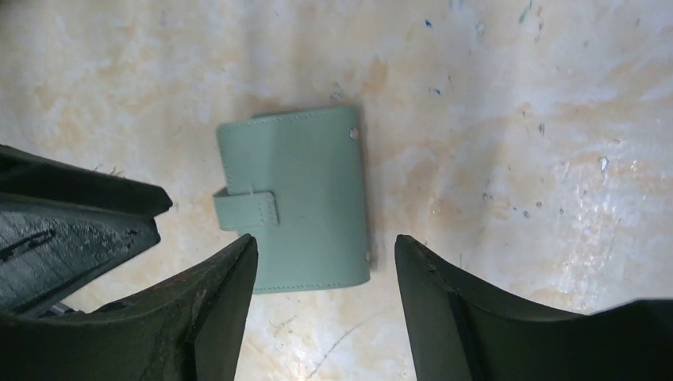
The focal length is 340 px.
The spot at (x=384, y=33) to the spot at (x=263, y=101), how far (inches)? Number only.
3.6
I'm trying to figure out if the spot at (x=180, y=78) or the spot at (x=384, y=33) is closer to the camera. Which?
spot at (x=384, y=33)
Is the spot at (x=213, y=243) less than 8.5 inches away from where the picture was taken? Return a boolean.
False
Tell me the distance from the viewpoint to the spot at (x=263, y=101). (Unit: inches) Number only.
9.0
For the log: distance between the spot at (x=552, y=174) and the spot at (x=213, y=243) (inches)? Number only.
9.3
Length of the straight line joining the spot at (x=126, y=347) and the spot at (x=407, y=341) (inches)? Number only.
7.6
depth of the spot at (x=407, y=341)
(Unit: inches) Number only.
8.5
